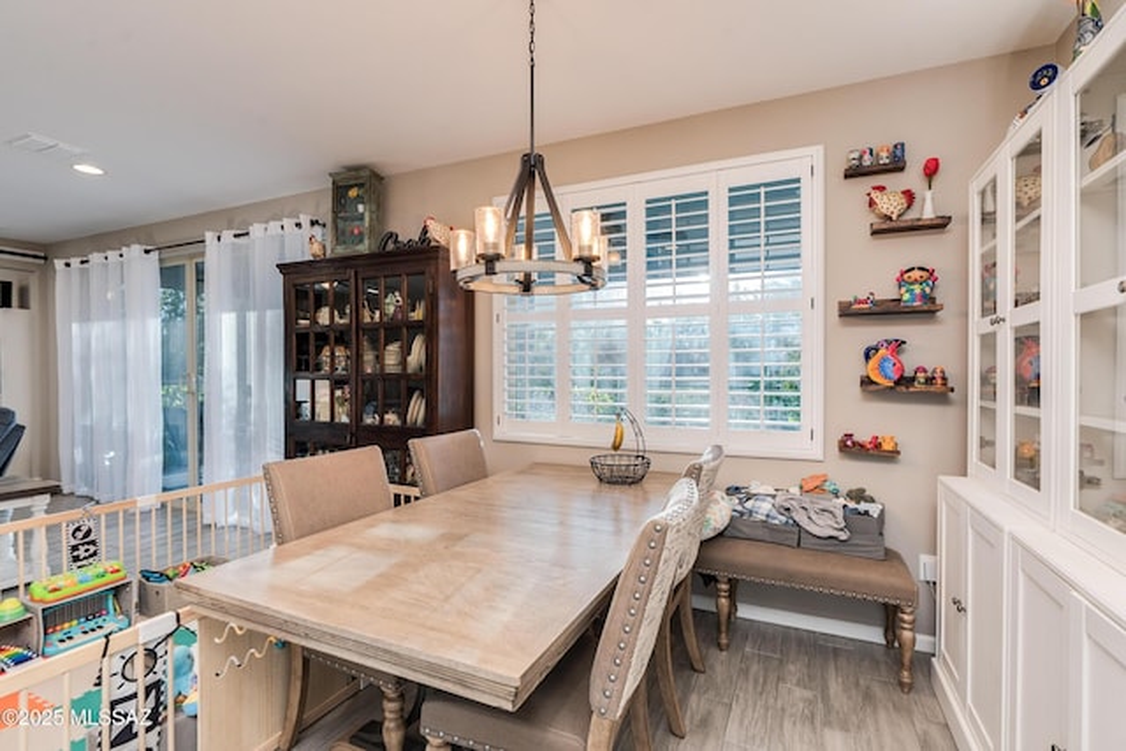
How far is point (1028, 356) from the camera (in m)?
1.583
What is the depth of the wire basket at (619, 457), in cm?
237.7
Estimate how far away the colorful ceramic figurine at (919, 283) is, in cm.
231.6
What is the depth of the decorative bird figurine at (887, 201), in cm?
237.7
